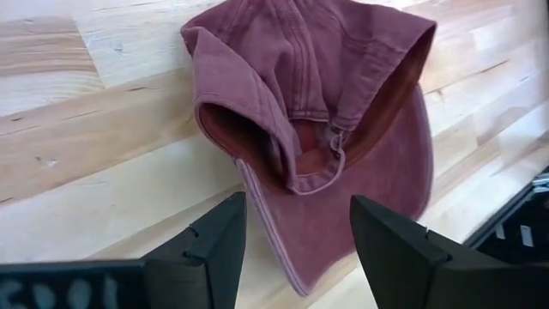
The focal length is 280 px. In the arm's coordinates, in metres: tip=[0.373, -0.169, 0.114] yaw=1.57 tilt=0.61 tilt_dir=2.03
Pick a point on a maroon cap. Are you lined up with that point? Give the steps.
Maroon cap: pixel (310, 103)
Where the gripper would land if lowered vertically: (250, 186)
Gap right in the image: about 0.065 m
Gap up in the image: about 0.050 m
Image right, in the arm's axes = (cos(yaw), sin(yaw)) = (cos(1.57), sin(1.57)) = (0.001, 1.000)
Image up, in the arm's axes = (-sin(yaw), cos(yaw)) = (-1.000, 0.001)
Move = gap right * image right + gap up * image up = 0.065 * (0.001, 1.000) + 0.050 * (-1.000, 0.001) = (-0.050, 0.065) m
Target = tip + move = (0.373, -0.169) + (-0.050, 0.065) = (0.323, -0.104) m
Length of the move = sqrt((-0.050)^2 + 0.065^2) = 0.082 m
Lined up (within 0.02 m)? 0.082 >= 0.02, so no
